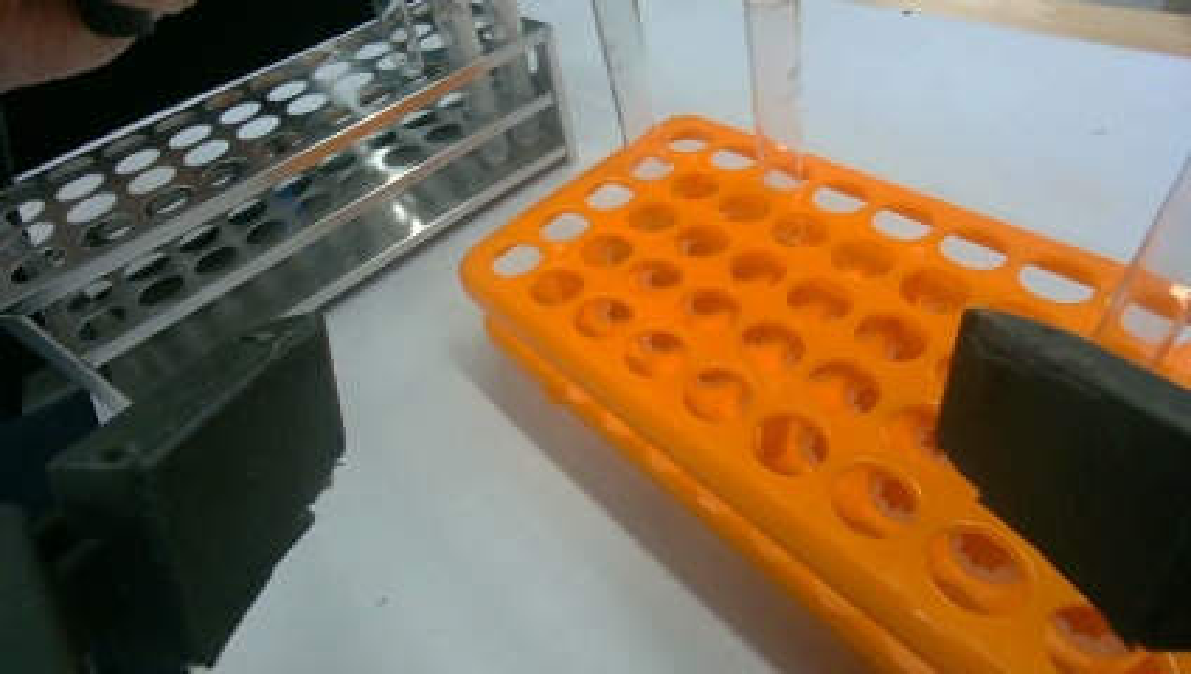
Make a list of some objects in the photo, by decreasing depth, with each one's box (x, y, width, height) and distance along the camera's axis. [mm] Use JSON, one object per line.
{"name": "clear glass test tube", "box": [430, 0, 78, 166], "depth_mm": 285}
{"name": "metal test tube rack", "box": [0, 6, 573, 404], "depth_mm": 282}
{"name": "clear glass test tube", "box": [593, 0, 73, 163], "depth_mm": 203}
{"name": "orange test tube rack", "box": [461, 118, 730, 556], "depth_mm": 171}
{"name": "clear glass test tube", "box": [744, 0, 59, 180], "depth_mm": 170}
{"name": "clear glass test tube", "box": [1093, 157, 98, 231], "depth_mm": 140}

